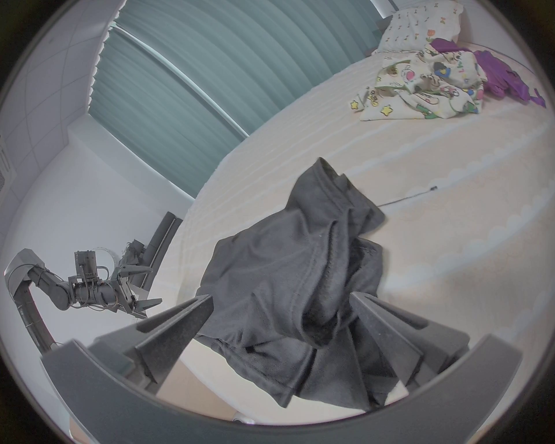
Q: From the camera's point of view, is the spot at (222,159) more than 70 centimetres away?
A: Yes.
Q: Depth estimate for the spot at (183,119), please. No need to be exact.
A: 134 centimetres.
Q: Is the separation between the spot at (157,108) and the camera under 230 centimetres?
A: Yes.
